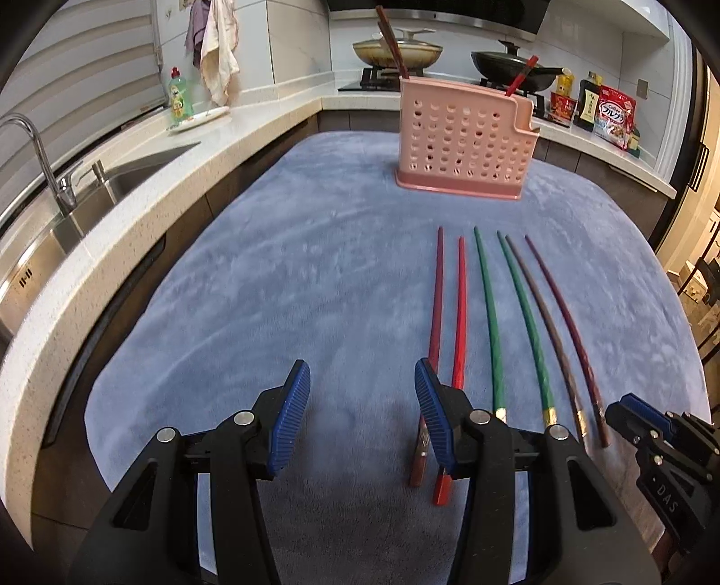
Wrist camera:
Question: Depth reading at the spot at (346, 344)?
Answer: 0.194m.

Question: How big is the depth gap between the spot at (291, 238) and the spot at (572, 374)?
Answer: Approximately 0.108m.

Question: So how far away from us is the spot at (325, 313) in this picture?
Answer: The camera is 0.211m from the spot at (325, 313).

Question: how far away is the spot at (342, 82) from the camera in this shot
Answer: About 0.929m from the camera.

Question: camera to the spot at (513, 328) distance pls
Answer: Somewhere near 0.199m.

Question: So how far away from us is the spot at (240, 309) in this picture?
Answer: 0.213m or so.

